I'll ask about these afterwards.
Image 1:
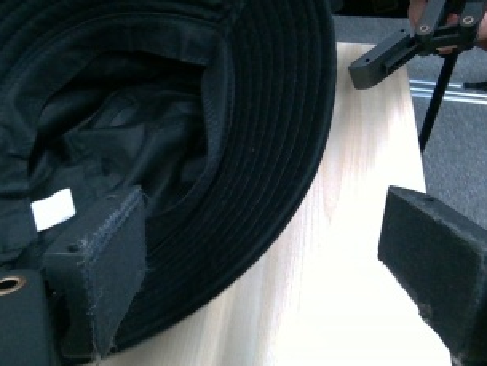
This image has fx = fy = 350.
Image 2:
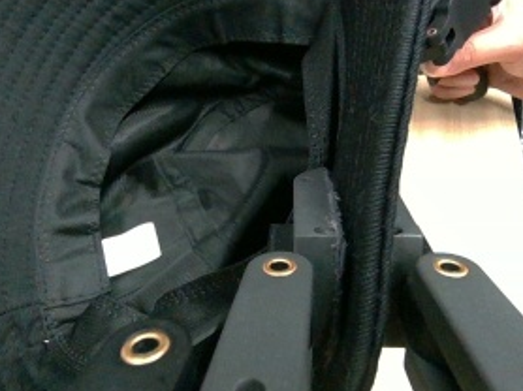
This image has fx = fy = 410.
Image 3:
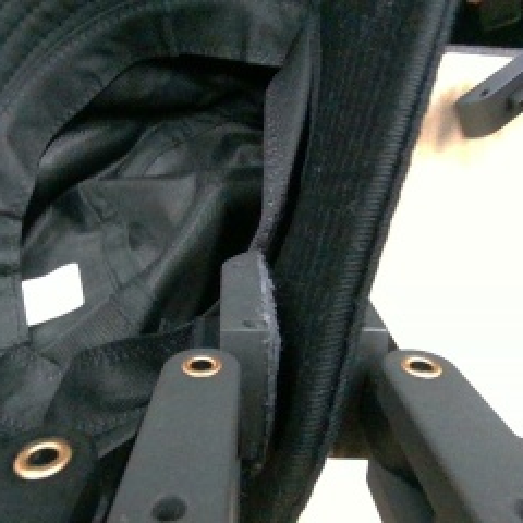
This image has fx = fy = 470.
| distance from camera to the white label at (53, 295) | 229 millimeters |
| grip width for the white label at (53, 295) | 29 millimeters |
